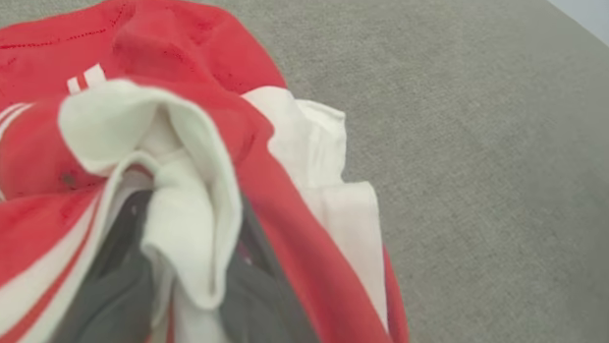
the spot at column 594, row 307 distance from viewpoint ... 277 millimeters
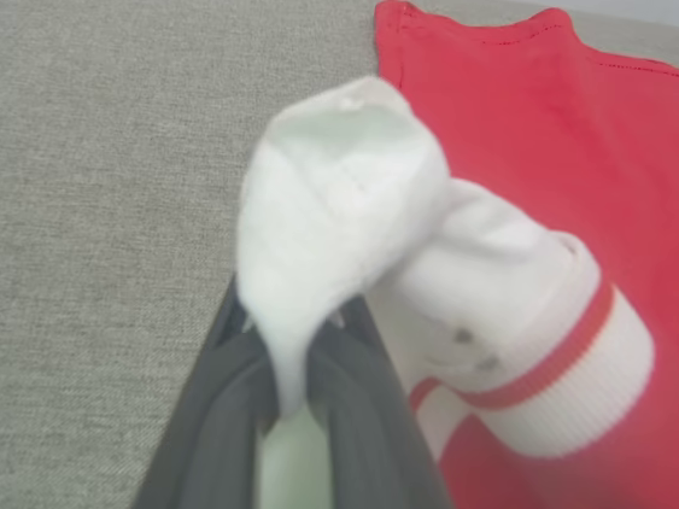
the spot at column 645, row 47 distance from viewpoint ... 363 millimeters
